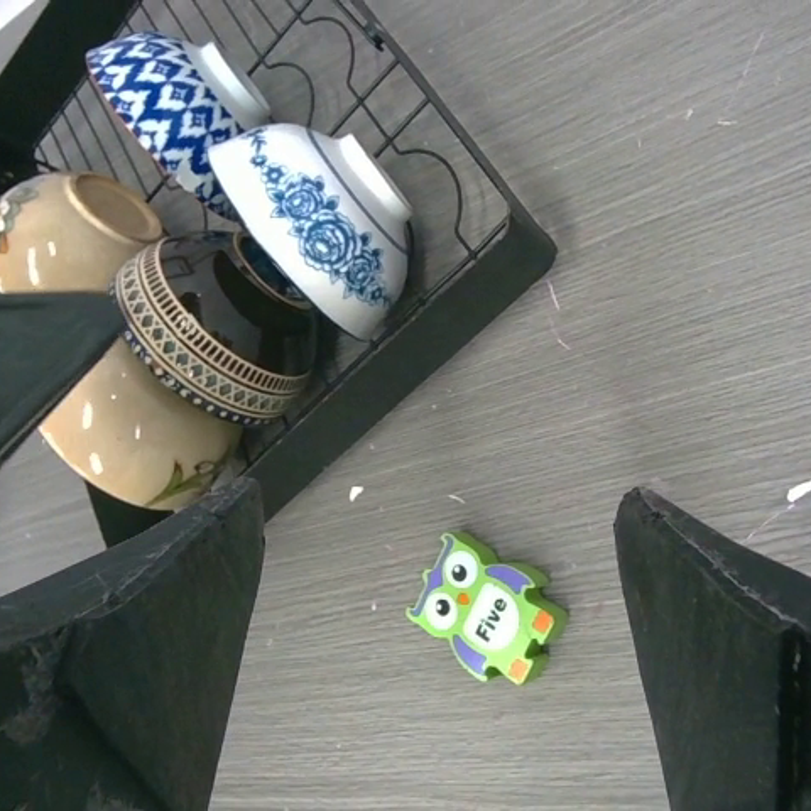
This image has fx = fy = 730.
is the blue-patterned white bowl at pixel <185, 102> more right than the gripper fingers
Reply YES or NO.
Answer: NO.
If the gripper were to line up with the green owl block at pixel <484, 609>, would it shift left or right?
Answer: Right.
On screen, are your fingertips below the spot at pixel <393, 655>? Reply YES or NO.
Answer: NO.
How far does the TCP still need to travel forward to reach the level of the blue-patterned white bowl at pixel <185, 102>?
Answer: 0.28 meters.
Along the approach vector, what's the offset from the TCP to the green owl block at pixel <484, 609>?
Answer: 0.07 meters.
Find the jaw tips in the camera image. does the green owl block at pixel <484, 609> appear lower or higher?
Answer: Lower.
